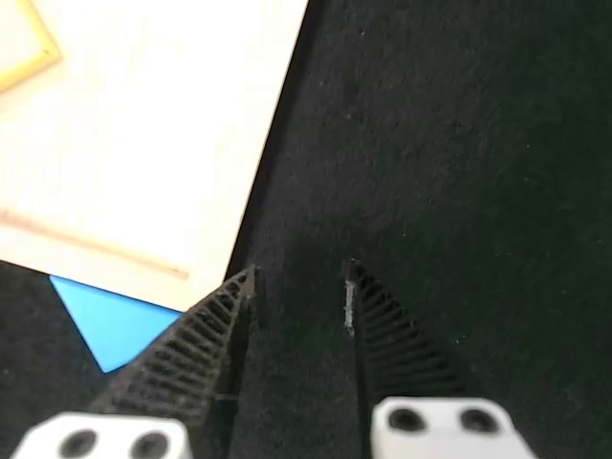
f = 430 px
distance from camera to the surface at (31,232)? 13.5 cm
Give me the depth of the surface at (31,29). 12.8 cm
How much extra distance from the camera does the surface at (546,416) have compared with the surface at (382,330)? 5.8 cm
